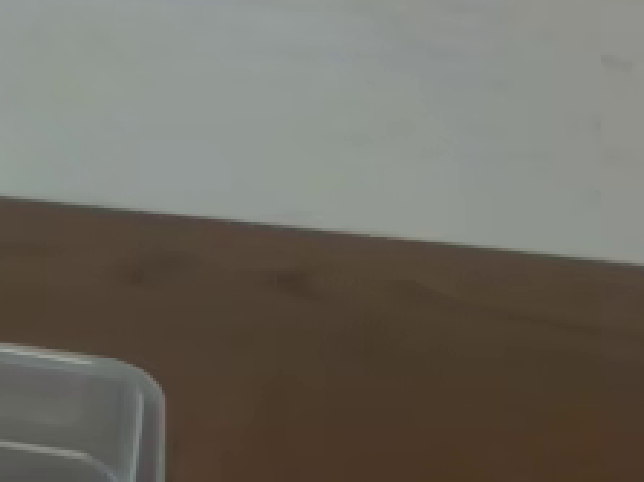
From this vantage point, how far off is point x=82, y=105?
57.7 cm.
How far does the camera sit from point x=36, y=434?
26.8 cm.
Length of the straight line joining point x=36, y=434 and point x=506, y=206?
43.8 cm.
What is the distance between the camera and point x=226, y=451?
39.7 cm.
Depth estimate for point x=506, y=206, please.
65.0 cm.
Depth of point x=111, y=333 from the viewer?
46.8 cm.
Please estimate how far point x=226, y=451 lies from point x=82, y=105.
27.4 cm.
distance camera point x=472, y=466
42.8 cm.
